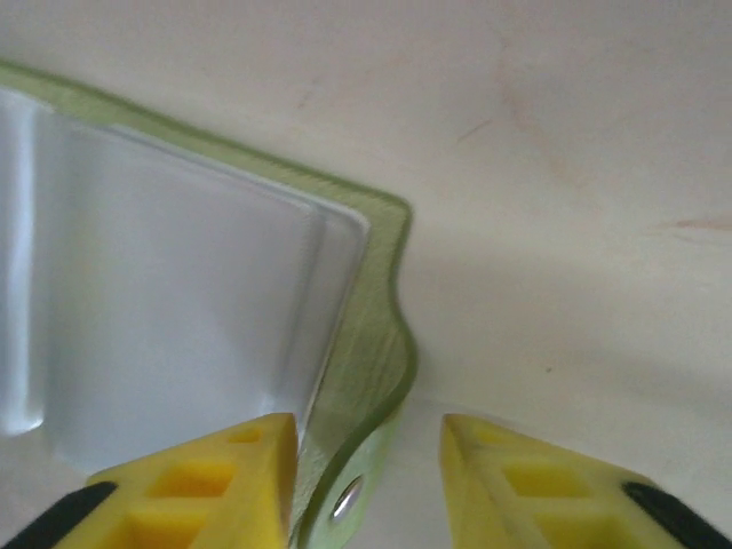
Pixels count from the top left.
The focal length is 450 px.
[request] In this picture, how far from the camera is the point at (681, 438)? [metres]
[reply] 0.093
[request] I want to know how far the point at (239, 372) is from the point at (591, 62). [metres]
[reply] 0.103
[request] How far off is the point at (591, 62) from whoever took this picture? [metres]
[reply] 0.077
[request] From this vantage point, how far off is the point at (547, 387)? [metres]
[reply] 0.097
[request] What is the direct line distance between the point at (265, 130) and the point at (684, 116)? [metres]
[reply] 0.078
